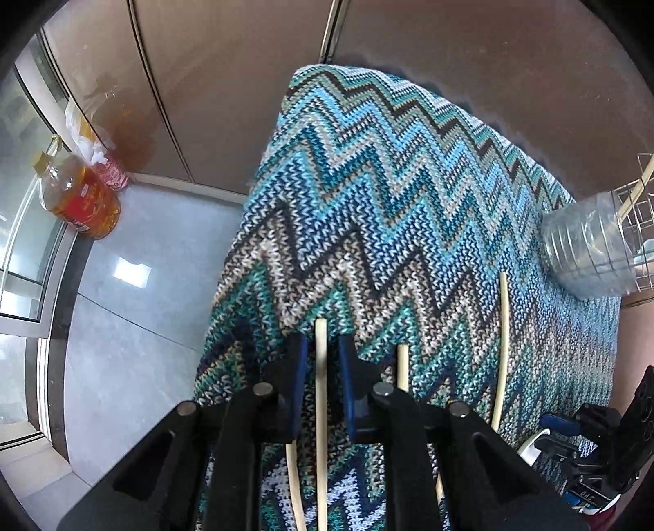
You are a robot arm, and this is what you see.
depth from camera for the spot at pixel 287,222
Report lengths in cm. 12.3 cm.
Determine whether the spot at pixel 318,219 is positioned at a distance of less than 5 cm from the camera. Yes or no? No.
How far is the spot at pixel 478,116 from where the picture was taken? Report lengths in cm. 20.3 cm.
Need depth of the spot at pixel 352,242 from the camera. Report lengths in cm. 13.2 cm.
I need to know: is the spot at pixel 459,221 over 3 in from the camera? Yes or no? Yes.
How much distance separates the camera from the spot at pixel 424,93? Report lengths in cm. 18.5 cm.
